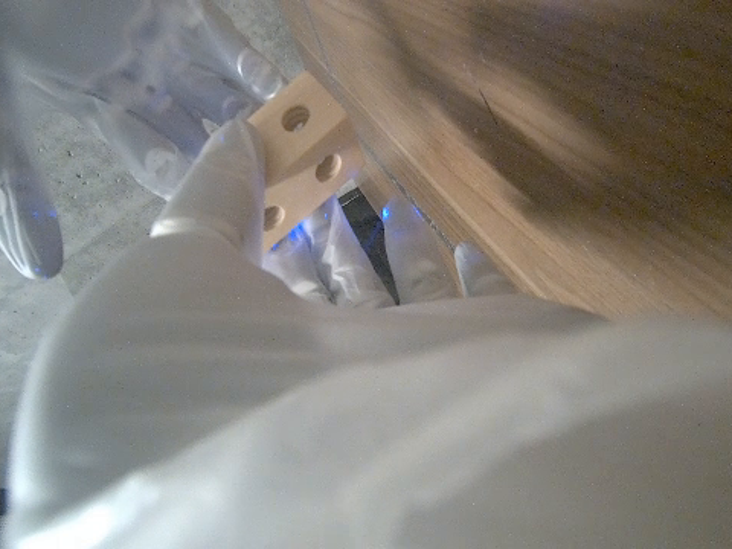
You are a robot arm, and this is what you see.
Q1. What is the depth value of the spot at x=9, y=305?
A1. approx. 30.4 inches

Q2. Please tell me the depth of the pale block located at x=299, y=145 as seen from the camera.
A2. approx. 4.8 inches

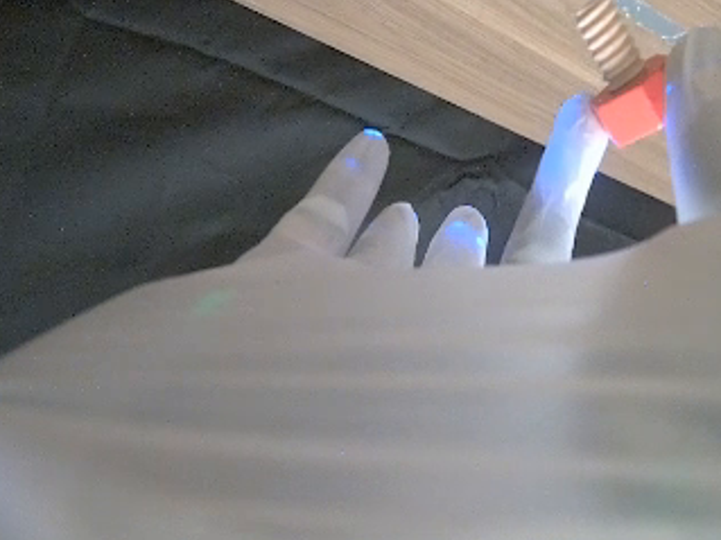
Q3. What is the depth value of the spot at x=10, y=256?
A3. approx. 18.4 inches

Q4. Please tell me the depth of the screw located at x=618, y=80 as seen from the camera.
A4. approx. 4.8 inches

